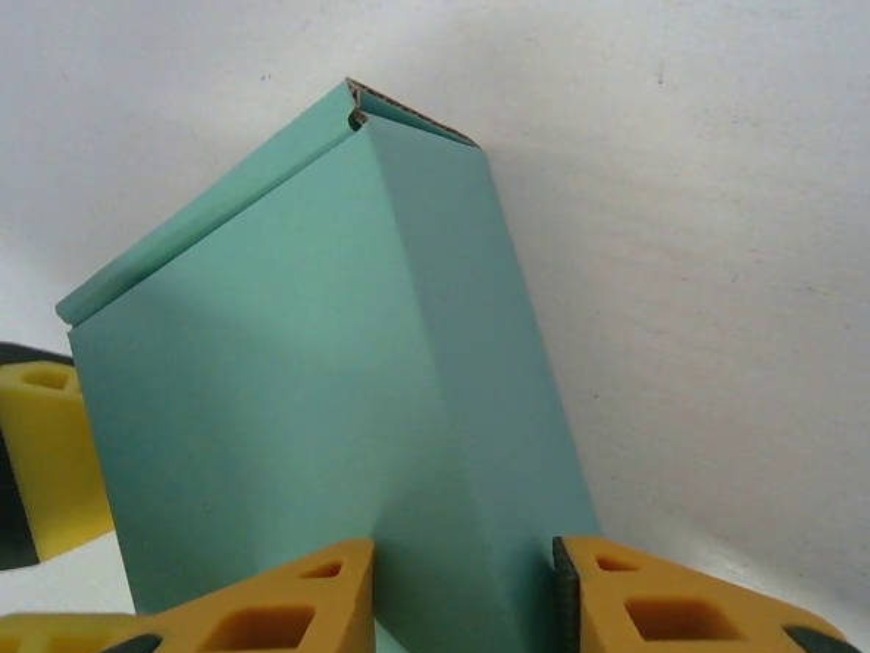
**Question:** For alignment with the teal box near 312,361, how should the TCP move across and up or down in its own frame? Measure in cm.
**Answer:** 2.7 centimetres left / 3.2 centimetres up

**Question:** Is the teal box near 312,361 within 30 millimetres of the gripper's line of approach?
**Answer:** no

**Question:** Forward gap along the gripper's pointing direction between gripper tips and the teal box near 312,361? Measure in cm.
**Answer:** ~1.2 centimetres

